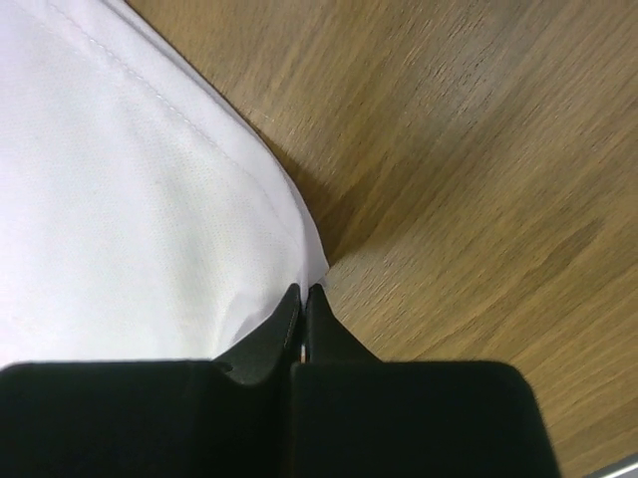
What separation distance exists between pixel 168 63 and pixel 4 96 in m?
0.063

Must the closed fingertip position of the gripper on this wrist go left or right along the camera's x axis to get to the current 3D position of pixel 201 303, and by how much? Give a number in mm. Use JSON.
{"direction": "left", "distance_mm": 46}

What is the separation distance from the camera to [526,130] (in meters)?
0.122

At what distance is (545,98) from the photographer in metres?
0.116

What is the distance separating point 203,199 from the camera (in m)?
0.145

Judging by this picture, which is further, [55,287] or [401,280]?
[55,287]

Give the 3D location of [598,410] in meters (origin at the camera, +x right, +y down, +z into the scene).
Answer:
(0.130, 0.080, 0.181)

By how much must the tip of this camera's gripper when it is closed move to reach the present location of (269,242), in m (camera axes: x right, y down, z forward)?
(-0.014, -0.019, 0.001)

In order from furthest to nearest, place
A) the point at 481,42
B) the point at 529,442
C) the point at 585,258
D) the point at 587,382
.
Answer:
1. the point at 587,382
2. the point at 585,258
3. the point at 481,42
4. the point at 529,442

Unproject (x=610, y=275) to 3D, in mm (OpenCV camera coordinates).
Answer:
(108, 13, 144)

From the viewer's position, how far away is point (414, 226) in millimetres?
143

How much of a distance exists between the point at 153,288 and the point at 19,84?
88 mm

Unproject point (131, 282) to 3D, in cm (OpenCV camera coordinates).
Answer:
(-8.3, 1.8, 16.9)

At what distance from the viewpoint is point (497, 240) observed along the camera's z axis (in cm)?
14.2

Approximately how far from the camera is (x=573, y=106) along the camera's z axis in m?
0.116

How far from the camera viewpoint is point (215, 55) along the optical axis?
0.394 ft

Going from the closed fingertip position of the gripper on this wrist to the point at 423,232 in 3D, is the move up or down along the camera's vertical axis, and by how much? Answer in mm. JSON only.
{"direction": "up", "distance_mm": 23}

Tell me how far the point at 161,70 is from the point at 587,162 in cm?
14.0

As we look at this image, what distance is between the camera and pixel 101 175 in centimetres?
14.5

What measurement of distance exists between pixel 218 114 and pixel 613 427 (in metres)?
0.226

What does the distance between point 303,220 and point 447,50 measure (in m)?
0.071

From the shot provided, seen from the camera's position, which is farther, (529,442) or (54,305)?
(54,305)

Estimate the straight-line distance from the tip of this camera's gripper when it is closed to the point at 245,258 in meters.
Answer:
0.028

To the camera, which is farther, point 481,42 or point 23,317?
point 23,317

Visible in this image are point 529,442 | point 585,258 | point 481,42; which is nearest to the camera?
point 529,442

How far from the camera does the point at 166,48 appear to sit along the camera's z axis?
0.396ft

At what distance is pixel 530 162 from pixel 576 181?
17 millimetres
